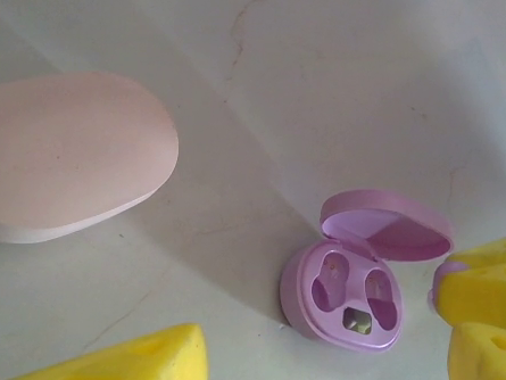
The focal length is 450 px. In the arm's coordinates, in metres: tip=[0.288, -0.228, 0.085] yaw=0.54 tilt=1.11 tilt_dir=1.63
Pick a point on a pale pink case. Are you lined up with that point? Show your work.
Pale pink case: pixel (60, 151)
Where the gripper would land, going straight down: (176, 367)
Gap right in the picture ≈ -0.052 m
Gap up in the picture ≈ 0.046 m
Picture right, in the arm's axes = (cos(yaw), sin(yaw)) = (cos(0.54), sin(0.54)) = (0.858, 0.514)
Picture up, in the arm's axes = (-sin(yaw), cos(yaw)) = (-0.514, 0.858)
Move = gap right × picture right + gap up × picture up = -0.052 × (0.858, 0.514) + 0.046 × (-0.514, 0.858) = (-0.068, 0.013) m
Goal = tip + move = (0.288, -0.228) + (-0.068, 0.013) = (0.220, -0.215) m
Distance to move = √((-0.068)² + 0.013²) = 0.069 m
Lined up (within 0.02 m)? 0.069 ≥ 0.02, so no
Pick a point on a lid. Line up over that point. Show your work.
Lid: pixel (386, 222)
Where the gripper would land, going straight down: (176, 367)
Gap right in the picture ≈ 0.054 m
Gap up in the picture ≈ 0.049 m
Picture right, in the arm's axes = (cos(yaw), sin(yaw)) = (cos(0.54), sin(0.54)) = (0.858, 0.514)
Picture up, in the arm's axes = (-sin(yaw), cos(yaw)) = (-0.514, 0.858)
Move = gap right × picture right + gap up × picture up = 0.054 × (0.858, 0.514) + 0.049 × (-0.514, 0.858) = (0.021, 0.070) m
Goal = tip + move = (0.288, -0.228) + (0.021, 0.070) = (0.309, -0.158) m
Distance to move = √(0.021² + 0.070²) = 0.073 m
Lined up to begin with (within 0.02 m)? 0.073 ≥ 0.02, so no
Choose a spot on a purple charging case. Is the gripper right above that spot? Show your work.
Purple charging case: pixel (338, 290)
Where the gripper would land, going straight down: (176, 367)
Gap right in the picture ≈ 0.055 m
Gap up in the picture ≈ 0.029 m
Picture right, in the arm's axes = (cos(yaw), sin(yaw)) = (cos(0.54), sin(0.54)) = (0.858, 0.514)
Picture up, in the arm's axes = (-sin(yaw), cos(yaw)) = (-0.514, 0.858)
Move = gap right × picture right + gap up × picture up = 0.055 × (0.858, 0.514) + 0.029 × (-0.514, 0.858) = (0.032, 0.053) m
Goal = tip + move = (0.288, -0.228) + (0.032, 0.053) = (0.320, -0.175) m
Distance to move = √(0.032² + 0.053²) = 0.062 m
Lined up (within 0.02 m)? 0.062 ≥ 0.02, so no
